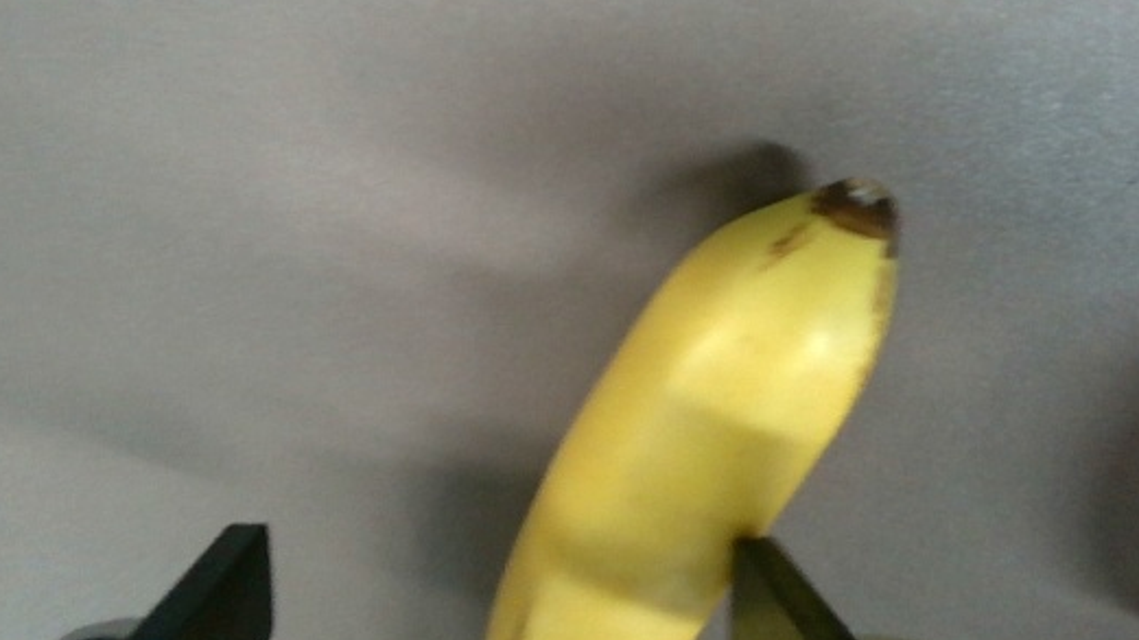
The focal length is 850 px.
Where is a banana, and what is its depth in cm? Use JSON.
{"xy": [735, 378], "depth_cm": 13.2}
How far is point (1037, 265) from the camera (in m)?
0.158
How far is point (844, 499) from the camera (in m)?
0.178
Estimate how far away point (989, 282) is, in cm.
16.0
